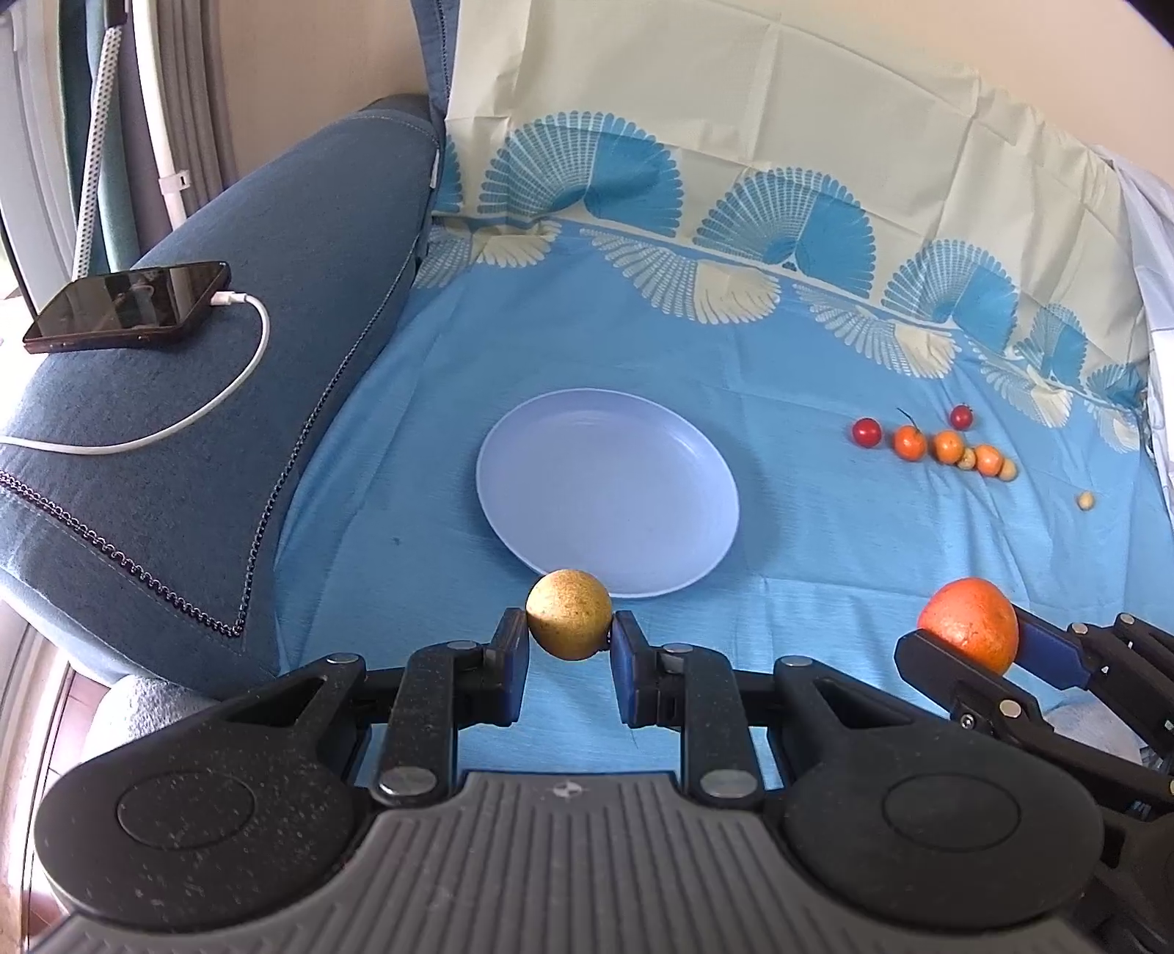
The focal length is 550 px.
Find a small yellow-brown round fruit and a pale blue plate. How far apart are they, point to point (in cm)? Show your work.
Small yellow-brown round fruit: pixel (569, 613), depth ~ 14.2 cm
Pale blue plate: pixel (573, 448), depth ~ 42.7 cm
Gap across the image ~ 6.6 cm
Depth gap = 42.7 - 14.2 = 28.5 cm
Straight-line distance = sqrt(gap across the image**2 + depth gap**2) = sqrt(6.6**2 + 28.5**2) = 29.3 cm
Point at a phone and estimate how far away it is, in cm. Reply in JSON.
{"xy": [128, 304], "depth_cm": 23.8}
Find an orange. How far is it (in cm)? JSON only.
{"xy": [972, 623], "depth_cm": 12.9}
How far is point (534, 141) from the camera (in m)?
0.55
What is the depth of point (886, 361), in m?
0.59
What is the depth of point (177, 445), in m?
0.23
